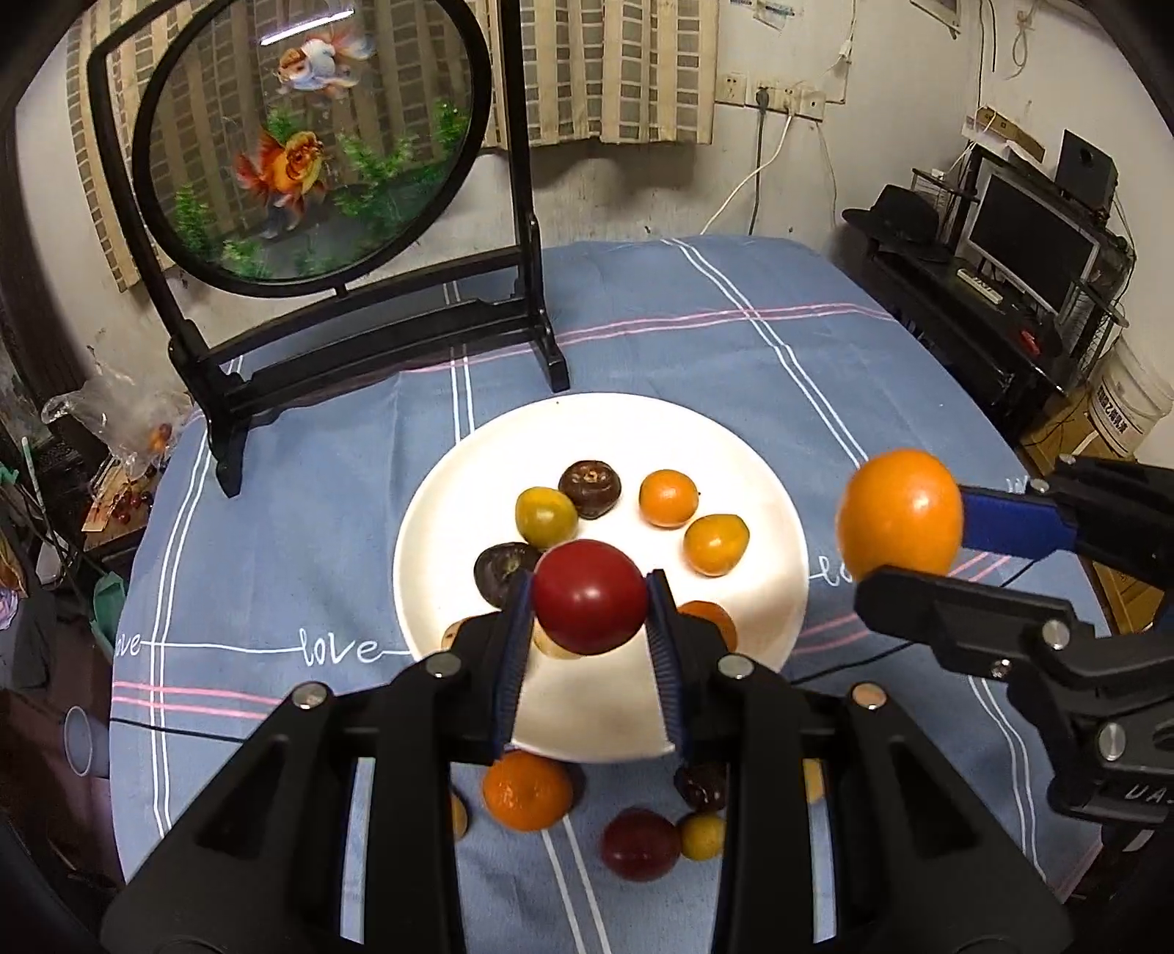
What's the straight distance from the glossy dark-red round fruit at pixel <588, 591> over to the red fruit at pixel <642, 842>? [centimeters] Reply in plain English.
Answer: It comes to 16.1 centimeters.
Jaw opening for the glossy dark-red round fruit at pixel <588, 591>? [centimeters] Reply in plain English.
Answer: About 2.9 centimeters, judging by the image.
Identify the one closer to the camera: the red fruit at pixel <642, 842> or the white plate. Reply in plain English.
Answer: Going with the red fruit.
